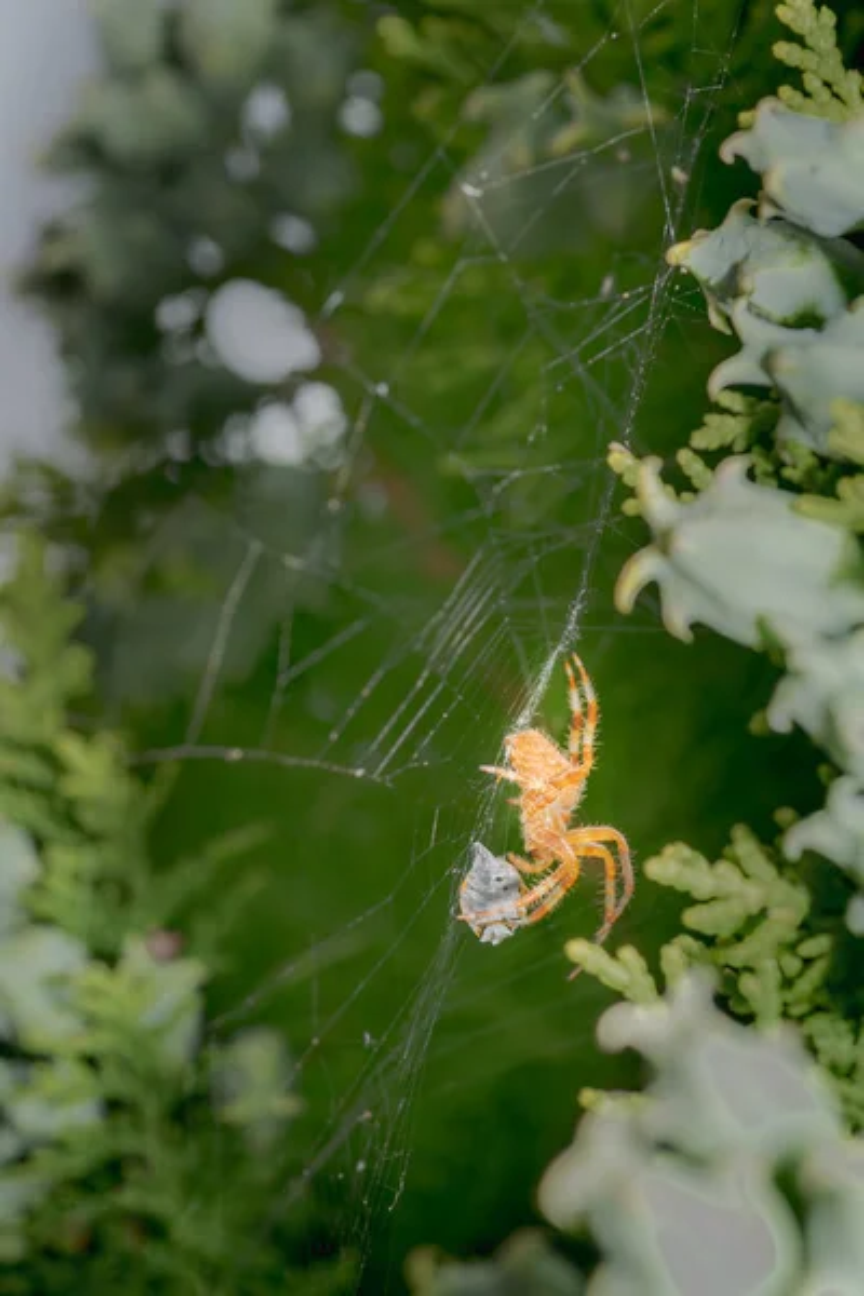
How wide is the spider at [551, 826], for grasping purposes? In m, please. Number only.

0.012

Please, the length of the spider at [551, 826]? In m, please. Number only.

0.025

